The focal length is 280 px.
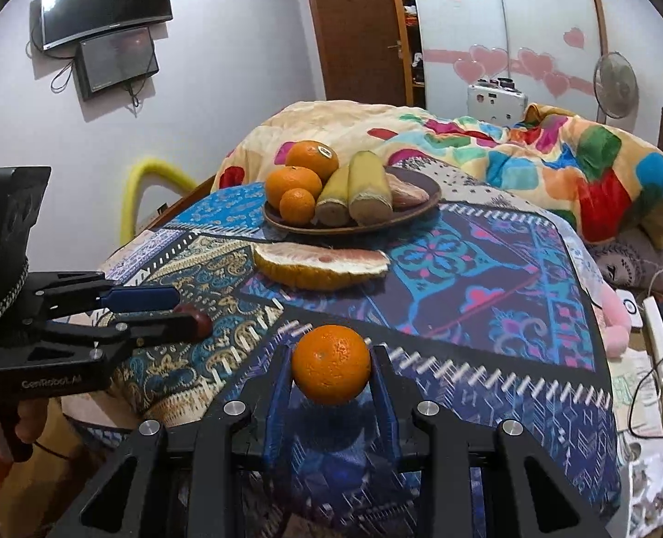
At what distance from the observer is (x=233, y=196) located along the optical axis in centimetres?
41.0

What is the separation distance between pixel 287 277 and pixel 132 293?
11.3 centimetres

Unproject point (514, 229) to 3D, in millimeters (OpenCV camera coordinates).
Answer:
(183, -42, 243)

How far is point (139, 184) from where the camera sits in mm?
1080

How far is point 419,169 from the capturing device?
0.45 metres

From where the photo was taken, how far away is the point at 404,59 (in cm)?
155.0

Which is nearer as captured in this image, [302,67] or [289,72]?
[289,72]

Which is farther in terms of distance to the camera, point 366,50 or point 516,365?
point 366,50

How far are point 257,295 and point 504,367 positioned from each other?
0.593ft

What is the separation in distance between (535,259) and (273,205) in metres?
0.26

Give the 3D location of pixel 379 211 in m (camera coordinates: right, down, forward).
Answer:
(0.038, -0.046, 0.223)

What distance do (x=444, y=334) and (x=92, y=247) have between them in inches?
52.59

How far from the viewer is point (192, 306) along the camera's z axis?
20.6 centimetres

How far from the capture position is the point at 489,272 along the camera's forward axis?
0.662ft

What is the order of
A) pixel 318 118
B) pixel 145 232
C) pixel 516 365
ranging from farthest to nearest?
pixel 318 118 → pixel 145 232 → pixel 516 365

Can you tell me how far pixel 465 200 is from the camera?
0.30 metres

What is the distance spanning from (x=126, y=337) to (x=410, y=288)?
18.3 cm

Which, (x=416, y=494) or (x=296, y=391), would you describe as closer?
(x=416, y=494)

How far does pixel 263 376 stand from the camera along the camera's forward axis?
9.2 centimetres

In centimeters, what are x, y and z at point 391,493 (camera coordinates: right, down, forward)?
(2.7, 9.8, 9.5)

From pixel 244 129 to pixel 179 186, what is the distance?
2.236 feet

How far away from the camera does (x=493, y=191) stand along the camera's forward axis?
0.29 meters

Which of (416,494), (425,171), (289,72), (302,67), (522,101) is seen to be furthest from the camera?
(302,67)
